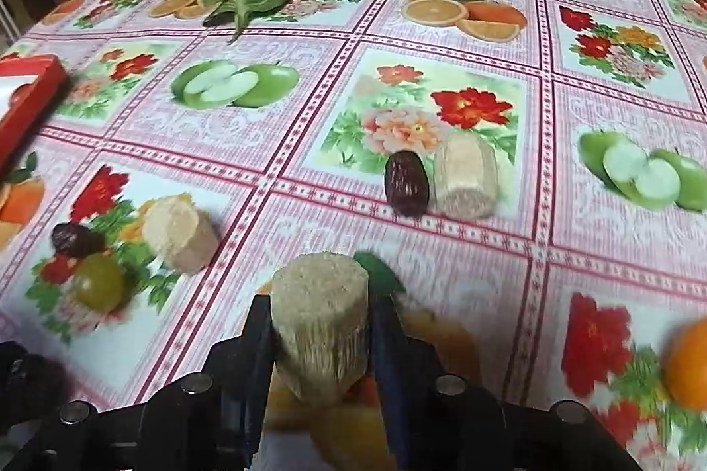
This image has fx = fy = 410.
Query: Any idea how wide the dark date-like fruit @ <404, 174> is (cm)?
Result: About 1.7cm
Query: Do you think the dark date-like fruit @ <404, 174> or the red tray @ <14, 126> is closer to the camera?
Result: The dark date-like fruit
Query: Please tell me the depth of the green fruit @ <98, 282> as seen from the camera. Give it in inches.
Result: About 5.7in
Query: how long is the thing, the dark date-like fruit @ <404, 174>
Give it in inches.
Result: About 1.0in
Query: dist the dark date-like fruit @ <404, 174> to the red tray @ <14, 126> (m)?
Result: About 0.264m
